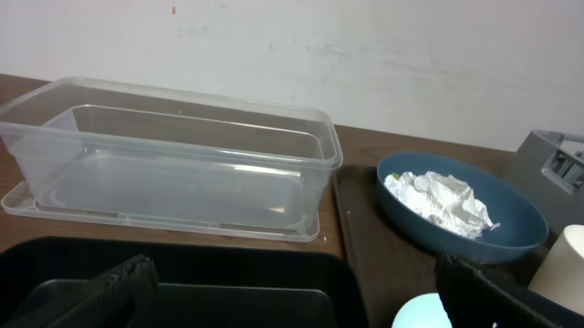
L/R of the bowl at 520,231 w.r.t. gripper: right
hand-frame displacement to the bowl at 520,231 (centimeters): right: 27.5; down: 15.8; forward: 21.4
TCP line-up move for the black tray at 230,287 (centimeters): left: 5.6; down: 14.2
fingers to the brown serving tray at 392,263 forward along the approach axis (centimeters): 16.9
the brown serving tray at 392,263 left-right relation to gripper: right
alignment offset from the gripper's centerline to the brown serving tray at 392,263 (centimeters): right: 10.6; down: 16.4
